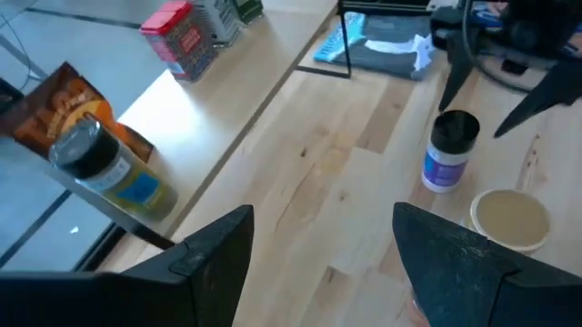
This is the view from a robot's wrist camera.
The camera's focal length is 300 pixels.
Q: What is the distance between the dark-lidded jar near (x=103, y=165) and the purple-labelled jar near (x=450, y=151), measured point to point? [meters]
A: 0.317 meters
Q: What is the distance between the surface at (x=296, y=91) and the surface at (x=413, y=107), measured point to point? [meters]
A: 0.211 meters
Q: What is the distance between the surface at (x=133, y=313) and the surface at (x=326, y=242), measured point to point? [meters]
A: 0.358 meters
